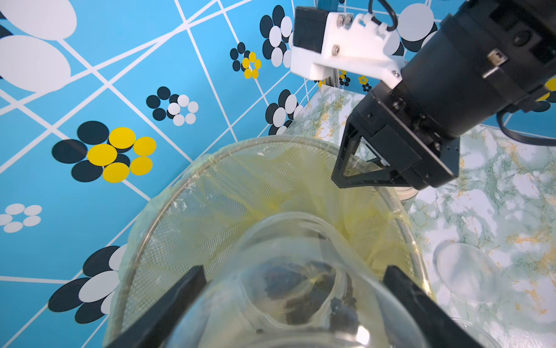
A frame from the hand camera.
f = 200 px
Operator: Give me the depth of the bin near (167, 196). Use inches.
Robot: About 9.0in.
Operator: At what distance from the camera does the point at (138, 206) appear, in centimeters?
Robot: Estimated at 39.9cm.
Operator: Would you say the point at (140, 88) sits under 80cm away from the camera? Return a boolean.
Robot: true
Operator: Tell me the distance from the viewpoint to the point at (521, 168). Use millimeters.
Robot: Looks like 387mm.
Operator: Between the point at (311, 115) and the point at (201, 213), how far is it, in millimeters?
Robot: That's roughly 480mm.
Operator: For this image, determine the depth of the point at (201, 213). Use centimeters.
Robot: It's roughly 24.8cm from the lens.
